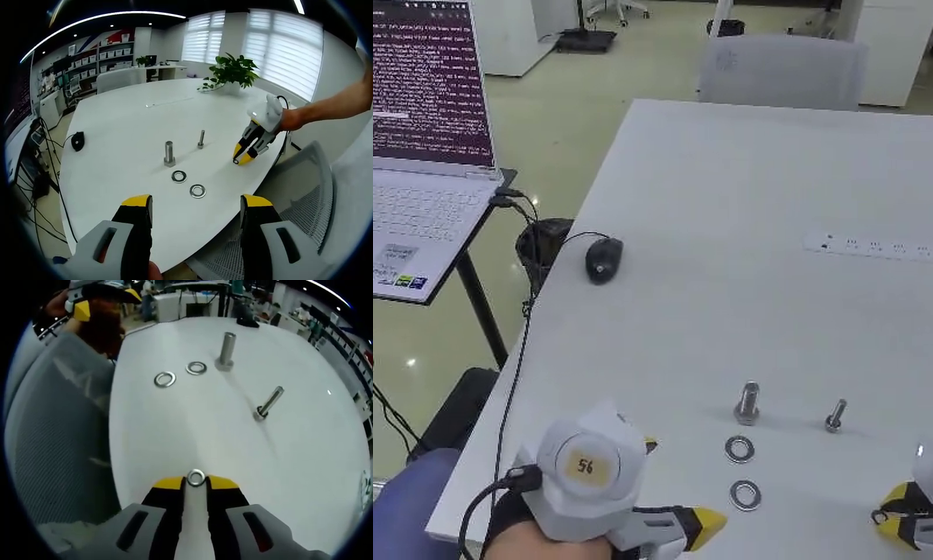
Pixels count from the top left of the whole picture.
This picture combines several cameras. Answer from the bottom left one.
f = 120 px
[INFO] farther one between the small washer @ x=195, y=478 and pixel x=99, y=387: pixel x=99, y=387
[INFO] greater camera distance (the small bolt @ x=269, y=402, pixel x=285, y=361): pixel x=285, y=361
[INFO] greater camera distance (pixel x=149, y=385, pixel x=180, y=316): pixel x=180, y=316
